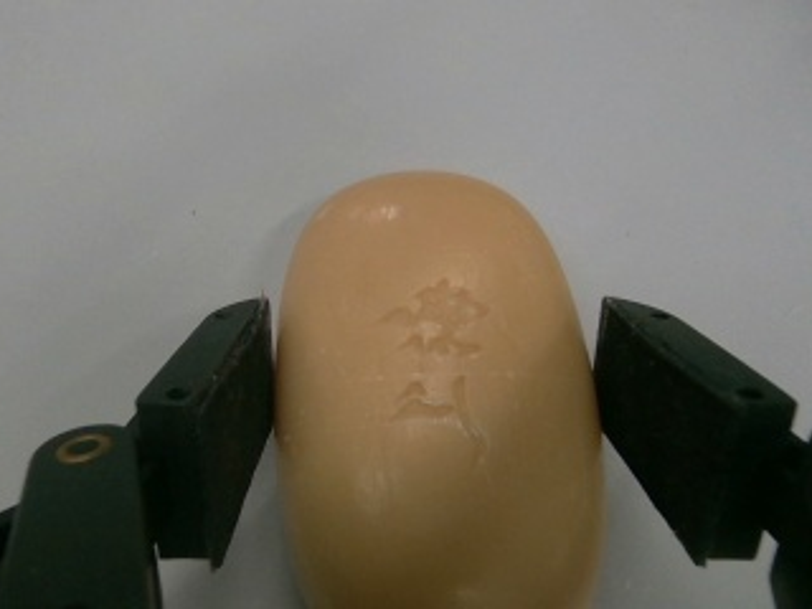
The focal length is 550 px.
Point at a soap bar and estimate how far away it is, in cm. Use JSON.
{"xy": [437, 419], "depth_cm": 7.6}
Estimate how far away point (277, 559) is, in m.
0.10
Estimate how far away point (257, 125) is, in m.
0.14
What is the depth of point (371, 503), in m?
0.07
